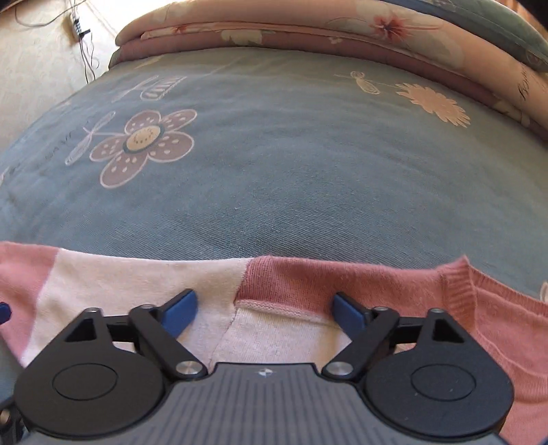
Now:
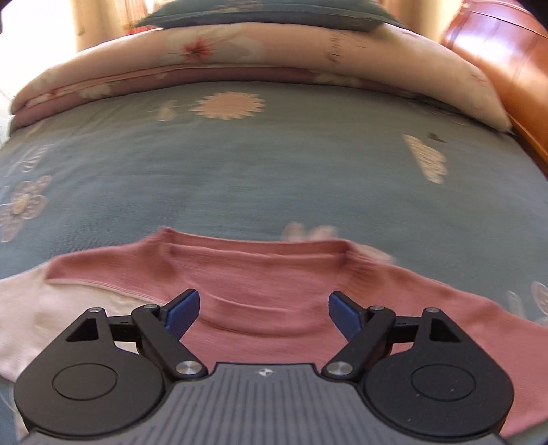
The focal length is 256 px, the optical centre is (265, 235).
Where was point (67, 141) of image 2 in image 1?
[215, 77]
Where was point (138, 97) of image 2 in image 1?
[306, 55]
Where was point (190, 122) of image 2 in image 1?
[405, 107]
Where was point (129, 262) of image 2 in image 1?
[423, 299]
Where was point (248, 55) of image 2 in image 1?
[445, 55]
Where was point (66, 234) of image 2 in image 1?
[263, 210]
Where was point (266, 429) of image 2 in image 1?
on the gripper
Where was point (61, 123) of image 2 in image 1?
[194, 59]
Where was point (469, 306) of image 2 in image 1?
out of view
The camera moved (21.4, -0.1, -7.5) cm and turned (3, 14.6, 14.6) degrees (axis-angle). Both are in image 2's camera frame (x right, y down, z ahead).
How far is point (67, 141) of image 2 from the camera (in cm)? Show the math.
Match in image 1: (215, 77)
Lens distortion: too large to triangulate
Depth by eye ≈ 44.2 cm
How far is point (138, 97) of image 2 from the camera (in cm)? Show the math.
Match in image 1: (306, 55)
Lens distortion: too large to triangulate
Depth by eye ≈ 56.0 cm
